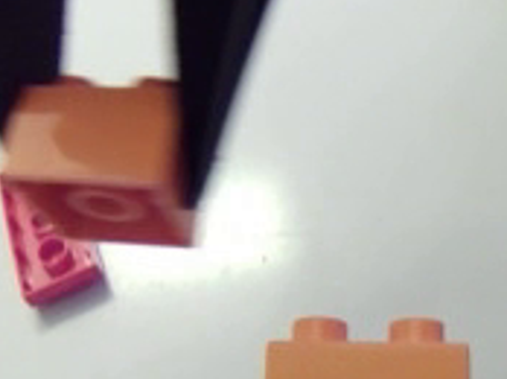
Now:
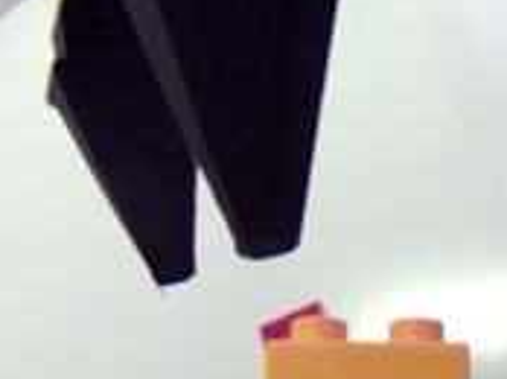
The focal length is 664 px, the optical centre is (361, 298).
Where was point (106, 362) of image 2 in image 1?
out of view
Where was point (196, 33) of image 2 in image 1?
moved
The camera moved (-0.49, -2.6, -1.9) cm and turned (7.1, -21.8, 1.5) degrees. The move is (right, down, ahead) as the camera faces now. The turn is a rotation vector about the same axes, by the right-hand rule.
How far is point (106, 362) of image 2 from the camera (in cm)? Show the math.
Match in image 1: out of view, so can't triangulate
Estimated depth ≈ 33.4 cm
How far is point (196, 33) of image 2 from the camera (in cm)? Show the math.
Match in image 1: it moved, so can't triangulate
Estimated depth ≈ 10.4 cm
